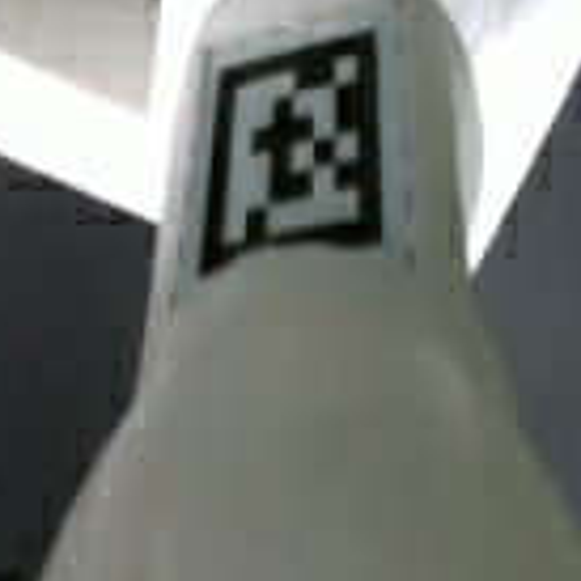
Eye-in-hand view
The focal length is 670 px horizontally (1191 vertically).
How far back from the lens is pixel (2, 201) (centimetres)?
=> 22.6 centimetres
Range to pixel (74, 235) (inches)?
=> 9.2 inches
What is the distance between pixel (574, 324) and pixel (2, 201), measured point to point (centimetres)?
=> 20.6 centimetres
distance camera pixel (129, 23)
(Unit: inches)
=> 7.1 inches
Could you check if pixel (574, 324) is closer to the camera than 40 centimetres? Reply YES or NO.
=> YES
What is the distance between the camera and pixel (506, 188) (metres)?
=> 0.179 metres
